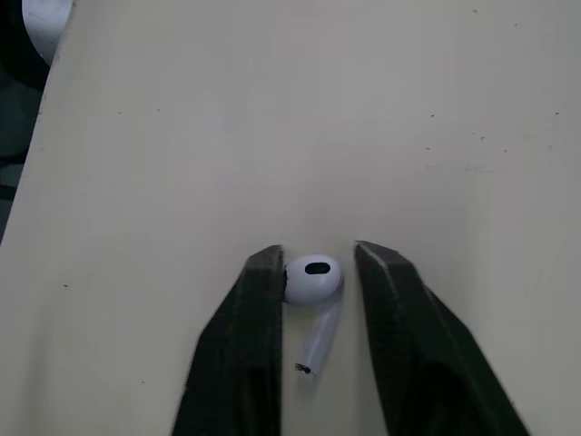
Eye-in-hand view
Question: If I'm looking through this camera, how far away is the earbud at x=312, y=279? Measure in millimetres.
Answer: 95mm

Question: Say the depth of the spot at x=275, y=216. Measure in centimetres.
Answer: 10.7cm

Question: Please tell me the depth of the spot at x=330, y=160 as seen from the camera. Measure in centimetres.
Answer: 10.9cm

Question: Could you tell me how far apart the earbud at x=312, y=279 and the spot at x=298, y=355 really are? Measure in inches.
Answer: 0.8in

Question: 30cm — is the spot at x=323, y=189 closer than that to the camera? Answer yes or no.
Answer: Yes

